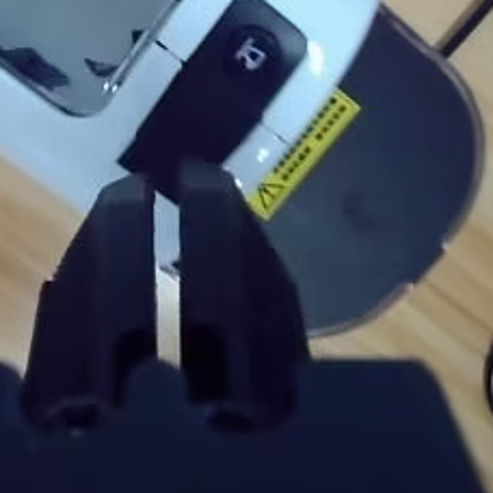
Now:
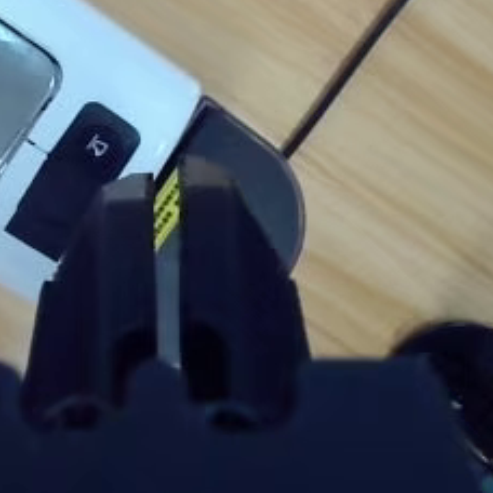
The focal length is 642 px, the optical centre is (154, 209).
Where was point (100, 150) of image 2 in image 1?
[254, 60]
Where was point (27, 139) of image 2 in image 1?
[155, 40]
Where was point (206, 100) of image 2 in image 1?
[379, 5]
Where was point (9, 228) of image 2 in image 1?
[124, 160]
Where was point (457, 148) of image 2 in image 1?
out of view
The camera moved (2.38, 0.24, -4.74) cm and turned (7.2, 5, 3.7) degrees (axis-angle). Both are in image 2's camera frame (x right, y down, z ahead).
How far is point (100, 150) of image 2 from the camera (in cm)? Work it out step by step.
Same point in image 1: (254, 60)
Lens distortion: small
With the camera's turn undone = (254, 60) rotated by (-7.2, -5, -3.7) degrees = (189, 140)
Parallax in x = 189 - 100 = 89 px
Pixels from centre = 189 - 154 = 35 px
Depth = (focal length * move right - pixels from centre * move ahead) / parallax = (642 * 2.38 - 35 * (-4.74)) / 89 = (1527.96 - (-165.9)) / 89 = 1693.86 / 89 = 19.0 cm
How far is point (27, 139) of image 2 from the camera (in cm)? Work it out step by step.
Same point in image 1: (155, 40)
Lens distortion: small
With the camera's turn undone = (155, 40) rotated by (-7.2, -5, -3.7) degrees = (91, 125)
Parallax in x = 91 - 27 = 64 px
Pixels from centre = 91 - 154 = -63 px
Depth = (focal length * move right - pixels from centre * move ahead) / parallax = (642 * 2.38 - (-63) * (-4.74)) / 64 = (1527.96 - 298.62) / 64 = 1229.34 / 64 = 19.2 cm
